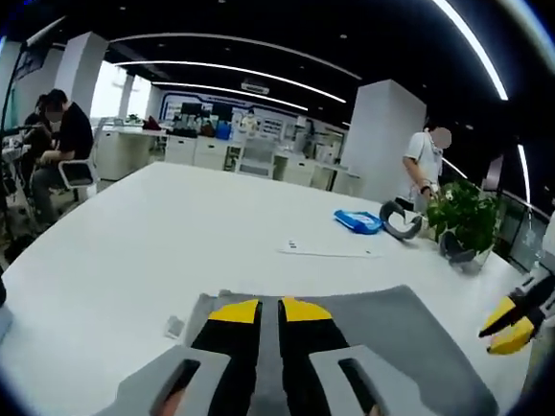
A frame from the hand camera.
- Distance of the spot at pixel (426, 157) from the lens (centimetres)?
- 125.8 centimetres
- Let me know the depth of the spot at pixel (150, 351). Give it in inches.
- 5.1 inches
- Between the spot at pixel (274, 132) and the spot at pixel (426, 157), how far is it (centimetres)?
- 499.1 centimetres
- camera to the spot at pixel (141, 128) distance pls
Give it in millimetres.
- 2759 millimetres
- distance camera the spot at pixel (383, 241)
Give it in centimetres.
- 56.6 centimetres
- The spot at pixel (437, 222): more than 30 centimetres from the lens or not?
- yes
